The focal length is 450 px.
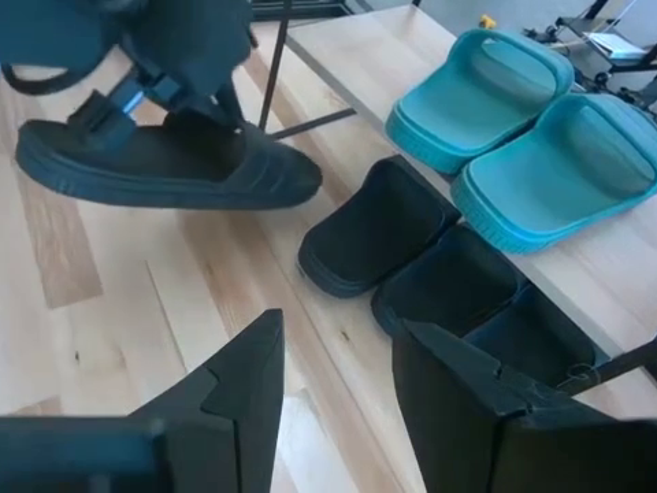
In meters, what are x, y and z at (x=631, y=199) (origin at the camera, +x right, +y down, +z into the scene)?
(0.233, -0.036, 0.358)

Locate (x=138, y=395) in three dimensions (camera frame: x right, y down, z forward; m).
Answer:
(-0.151, 0.118, 0.342)

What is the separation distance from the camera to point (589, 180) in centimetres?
36.9

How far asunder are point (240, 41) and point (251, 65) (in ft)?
1.311

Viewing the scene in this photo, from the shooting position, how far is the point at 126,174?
0.940ft

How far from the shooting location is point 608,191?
0.366m

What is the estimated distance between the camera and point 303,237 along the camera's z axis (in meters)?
0.477

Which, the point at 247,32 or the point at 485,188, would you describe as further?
the point at 485,188

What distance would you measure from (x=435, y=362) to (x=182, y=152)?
29.1cm

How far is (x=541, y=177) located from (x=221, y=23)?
0.257 meters

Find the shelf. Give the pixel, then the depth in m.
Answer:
(568, 281), 0.330 m

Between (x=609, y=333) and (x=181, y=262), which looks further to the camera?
(x=181, y=262)

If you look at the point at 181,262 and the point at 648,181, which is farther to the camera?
the point at 181,262

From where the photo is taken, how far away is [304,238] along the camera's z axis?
441 mm

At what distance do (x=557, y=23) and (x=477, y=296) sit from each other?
331.0cm

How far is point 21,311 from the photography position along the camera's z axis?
35.2 centimetres

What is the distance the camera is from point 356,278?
1.386ft

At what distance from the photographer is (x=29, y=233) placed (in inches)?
15.45
